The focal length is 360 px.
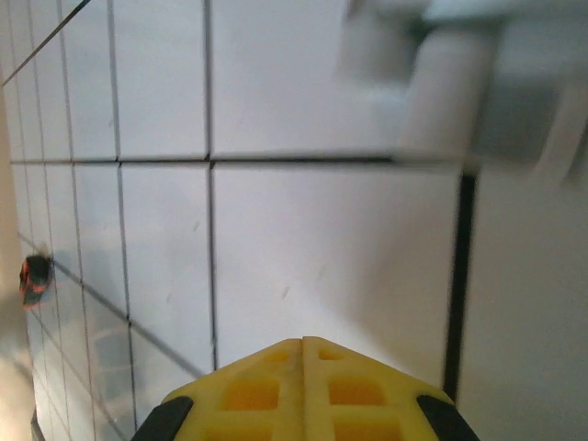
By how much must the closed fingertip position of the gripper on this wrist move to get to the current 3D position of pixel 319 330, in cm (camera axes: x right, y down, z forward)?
(0.6, -0.1, 2.0)

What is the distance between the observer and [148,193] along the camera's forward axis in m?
0.191

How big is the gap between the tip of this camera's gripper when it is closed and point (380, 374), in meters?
0.028

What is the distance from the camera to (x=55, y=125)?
0.311m

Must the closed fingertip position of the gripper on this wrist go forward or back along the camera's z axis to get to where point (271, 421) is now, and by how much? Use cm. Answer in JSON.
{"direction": "back", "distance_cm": 3.6}

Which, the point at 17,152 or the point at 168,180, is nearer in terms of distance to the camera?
the point at 168,180

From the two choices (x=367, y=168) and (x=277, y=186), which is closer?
(x=367, y=168)

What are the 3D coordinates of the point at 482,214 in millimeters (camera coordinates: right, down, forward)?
(40, -2, 76)

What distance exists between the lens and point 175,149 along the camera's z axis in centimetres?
16.6

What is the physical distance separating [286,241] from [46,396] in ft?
1.782

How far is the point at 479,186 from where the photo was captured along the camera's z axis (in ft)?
0.249

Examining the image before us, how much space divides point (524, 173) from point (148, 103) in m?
0.170

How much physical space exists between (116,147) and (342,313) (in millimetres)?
180

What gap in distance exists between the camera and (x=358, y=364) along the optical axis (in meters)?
0.074

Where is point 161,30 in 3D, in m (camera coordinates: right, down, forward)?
(-0.061, -0.089, 0.165)

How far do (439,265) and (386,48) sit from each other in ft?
0.159

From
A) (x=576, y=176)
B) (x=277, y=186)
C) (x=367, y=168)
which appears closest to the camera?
(x=576, y=176)

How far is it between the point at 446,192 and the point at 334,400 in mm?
50

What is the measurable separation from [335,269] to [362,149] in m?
0.035

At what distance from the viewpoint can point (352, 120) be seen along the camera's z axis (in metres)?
0.097

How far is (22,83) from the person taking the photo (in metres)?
0.392

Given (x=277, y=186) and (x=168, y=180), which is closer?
(x=277, y=186)

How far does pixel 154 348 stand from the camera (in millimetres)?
206

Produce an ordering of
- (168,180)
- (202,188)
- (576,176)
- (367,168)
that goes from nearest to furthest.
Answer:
1. (576,176)
2. (367,168)
3. (202,188)
4. (168,180)

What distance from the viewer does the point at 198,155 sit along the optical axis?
15.2 cm

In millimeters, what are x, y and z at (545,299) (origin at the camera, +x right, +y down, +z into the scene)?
(49, 14, 69)

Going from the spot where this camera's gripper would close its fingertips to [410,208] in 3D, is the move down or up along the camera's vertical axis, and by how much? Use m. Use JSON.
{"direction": "up", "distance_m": 0.038}
